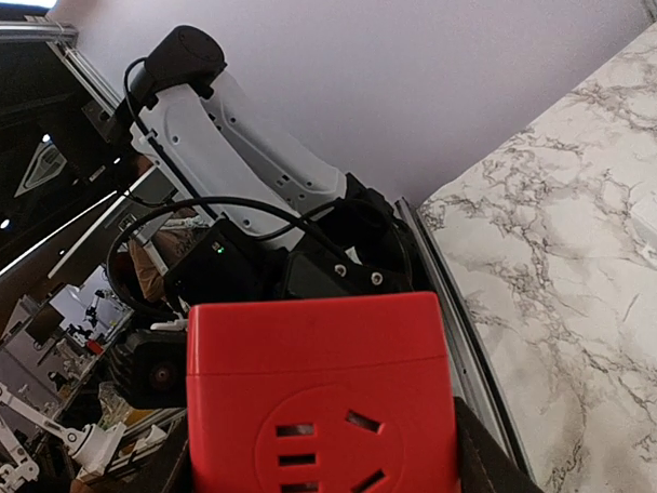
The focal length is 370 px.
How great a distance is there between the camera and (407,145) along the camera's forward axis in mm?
655

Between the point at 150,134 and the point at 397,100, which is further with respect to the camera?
the point at 397,100

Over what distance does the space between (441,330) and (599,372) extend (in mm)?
223

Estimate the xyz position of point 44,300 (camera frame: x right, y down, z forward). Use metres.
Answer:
(-2.779, 0.543, 2.904)

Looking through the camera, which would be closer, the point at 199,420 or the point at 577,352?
the point at 199,420

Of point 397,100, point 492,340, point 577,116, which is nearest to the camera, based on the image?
point 492,340

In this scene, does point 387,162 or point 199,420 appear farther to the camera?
point 387,162

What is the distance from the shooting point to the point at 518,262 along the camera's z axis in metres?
0.35

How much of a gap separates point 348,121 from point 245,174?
1.274ft

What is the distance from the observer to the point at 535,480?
56 millimetres

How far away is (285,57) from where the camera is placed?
0.59 m

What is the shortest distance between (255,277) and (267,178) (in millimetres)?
155

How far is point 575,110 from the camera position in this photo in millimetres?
463

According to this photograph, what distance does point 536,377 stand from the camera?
245 millimetres

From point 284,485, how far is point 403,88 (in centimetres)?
65.3

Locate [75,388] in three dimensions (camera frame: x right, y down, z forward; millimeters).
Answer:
(-2194, 1256, 2568)

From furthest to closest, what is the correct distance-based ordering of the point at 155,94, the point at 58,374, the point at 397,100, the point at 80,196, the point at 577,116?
the point at 80,196, the point at 58,374, the point at 397,100, the point at 577,116, the point at 155,94

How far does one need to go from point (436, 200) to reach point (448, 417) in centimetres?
55.8

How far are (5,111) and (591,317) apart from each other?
147.90 inches

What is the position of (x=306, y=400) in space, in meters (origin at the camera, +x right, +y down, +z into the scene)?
(-0.004, 0.030, 0.068)

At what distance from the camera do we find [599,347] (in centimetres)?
22.0

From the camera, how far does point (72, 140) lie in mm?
714

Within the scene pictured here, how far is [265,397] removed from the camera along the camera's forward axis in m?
0.07
